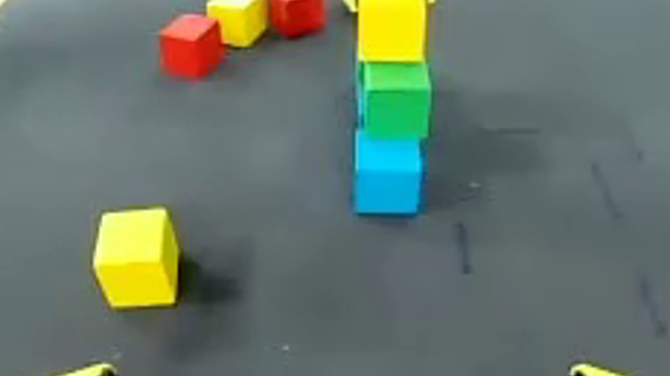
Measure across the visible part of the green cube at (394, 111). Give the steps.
Actual size ≈ 3.5 cm
Edges: (394, 62), (394, 138)
Apparent size = 138 - 62 = 76 px
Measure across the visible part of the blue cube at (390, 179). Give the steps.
Actual size ≈ 3.5 cm
Edges: (390, 141), (390, 214)
Apparent size = 214 - 141 = 73 px
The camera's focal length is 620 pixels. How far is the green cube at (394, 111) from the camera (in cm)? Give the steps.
Depth = focal length · actual size / apparent size = 620 · 3.5 / 76 = 28.6 cm
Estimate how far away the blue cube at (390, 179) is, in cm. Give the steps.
Depth = focal length · actual size / apparent size = 620 · 3.5 / 73 = 29.7 cm
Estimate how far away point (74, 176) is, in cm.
31.7
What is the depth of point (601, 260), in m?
0.274
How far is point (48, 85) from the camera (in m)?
0.387
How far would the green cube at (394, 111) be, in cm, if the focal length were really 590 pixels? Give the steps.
Depth = focal length · actual size / apparent size = 590 · 3.5 / 76 = 27.2 cm
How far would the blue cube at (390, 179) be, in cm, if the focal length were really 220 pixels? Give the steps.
Depth = focal length · actual size / apparent size = 220 · 3.5 / 73 = 10.5 cm
